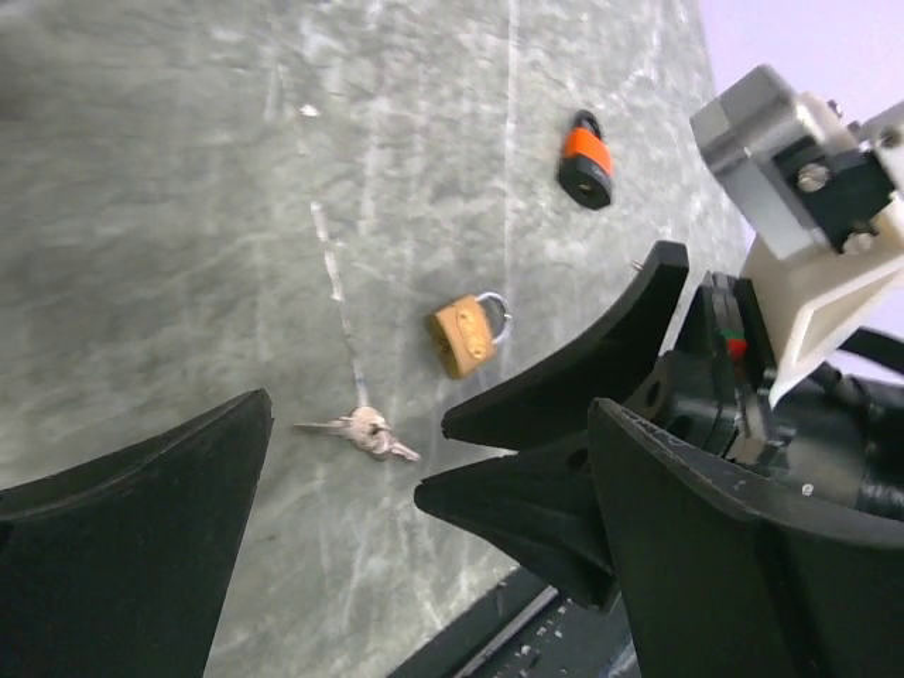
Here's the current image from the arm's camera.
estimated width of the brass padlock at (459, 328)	3.7 centimeters.
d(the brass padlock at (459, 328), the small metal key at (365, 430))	7.2 centimeters.
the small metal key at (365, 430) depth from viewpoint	25.2 centimeters.
